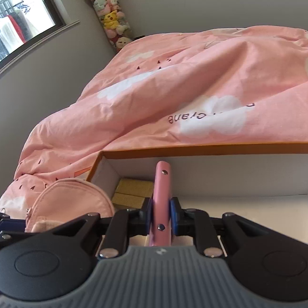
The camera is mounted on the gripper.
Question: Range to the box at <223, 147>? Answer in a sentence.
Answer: In camera coordinates, the box at <223, 147> has a depth of 16.8 cm.

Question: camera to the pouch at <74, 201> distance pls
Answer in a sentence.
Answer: Relative to the camera, the pouch at <74, 201> sits at a depth of 14.5 cm.

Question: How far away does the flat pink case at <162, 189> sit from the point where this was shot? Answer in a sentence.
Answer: Measured from the camera, the flat pink case at <162, 189> is 13.7 cm away.

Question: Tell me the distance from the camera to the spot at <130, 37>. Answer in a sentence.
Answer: The spot at <130, 37> has a depth from the camera of 164.6 cm.

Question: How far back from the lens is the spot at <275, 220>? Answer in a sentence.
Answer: The distance from the camera to the spot at <275, 220> is 19.0 cm.

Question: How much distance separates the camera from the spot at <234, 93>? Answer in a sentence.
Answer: The camera is separated from the spot at <234, 93> by 28.5 cm.

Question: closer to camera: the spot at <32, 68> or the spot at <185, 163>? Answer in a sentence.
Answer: Looking at the spot at <32, 68> and the spot at <185, 163>, the camera sits closer to the spot at <185, 163>.

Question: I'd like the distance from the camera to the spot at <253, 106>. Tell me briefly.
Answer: The spot at <253, 106> is at a depth of 24.7 cm.

